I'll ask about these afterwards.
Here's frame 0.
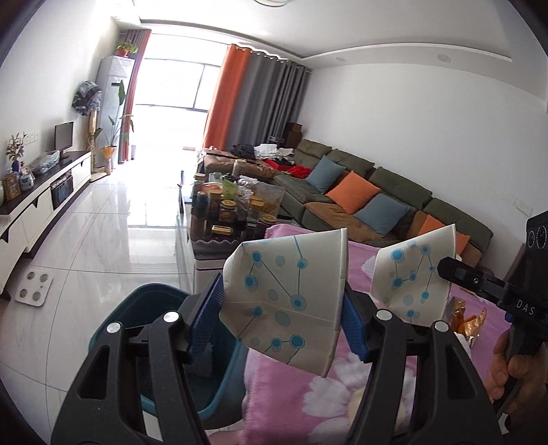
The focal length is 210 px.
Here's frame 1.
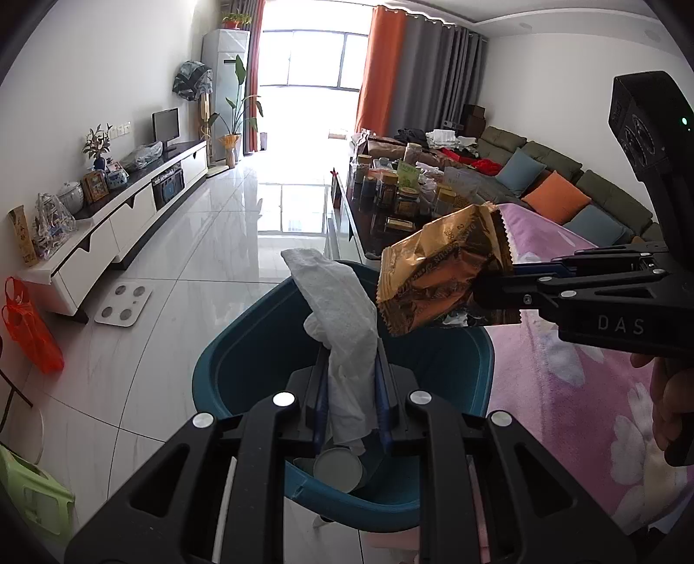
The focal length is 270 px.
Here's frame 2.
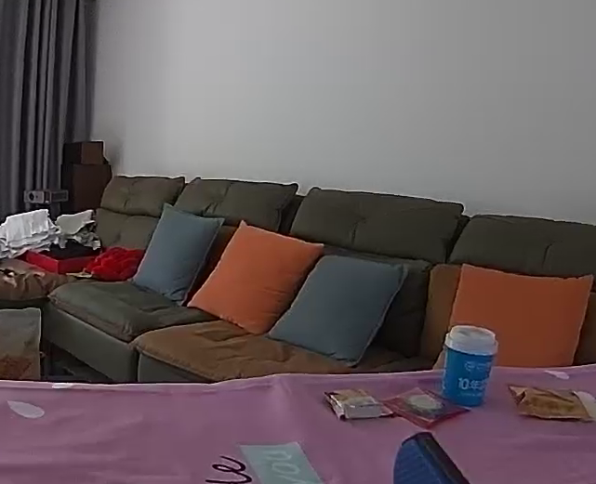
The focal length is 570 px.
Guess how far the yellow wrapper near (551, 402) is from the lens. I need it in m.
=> Around 0.58 m
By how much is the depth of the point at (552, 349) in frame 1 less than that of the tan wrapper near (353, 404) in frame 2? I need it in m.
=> 0.41 m
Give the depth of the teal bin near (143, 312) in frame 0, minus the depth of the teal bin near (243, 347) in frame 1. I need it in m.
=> 0.09 m
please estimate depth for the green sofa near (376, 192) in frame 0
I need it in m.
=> Around 1.78 m
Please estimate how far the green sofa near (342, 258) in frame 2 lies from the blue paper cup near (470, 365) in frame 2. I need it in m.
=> Around 1.38 m
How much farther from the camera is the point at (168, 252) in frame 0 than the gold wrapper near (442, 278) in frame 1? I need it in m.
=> 1.23 m
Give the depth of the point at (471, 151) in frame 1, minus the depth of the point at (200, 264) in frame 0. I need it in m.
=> 1.60 m
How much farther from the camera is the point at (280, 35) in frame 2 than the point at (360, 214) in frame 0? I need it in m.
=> 0.89 m
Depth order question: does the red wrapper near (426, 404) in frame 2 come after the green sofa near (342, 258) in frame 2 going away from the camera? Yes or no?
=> No
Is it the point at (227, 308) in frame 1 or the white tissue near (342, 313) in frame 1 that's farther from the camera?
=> The point at (227, 308) in frame 1
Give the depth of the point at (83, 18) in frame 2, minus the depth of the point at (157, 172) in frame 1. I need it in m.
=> 2.40 m
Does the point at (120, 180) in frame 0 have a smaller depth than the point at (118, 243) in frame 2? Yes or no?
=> Yes
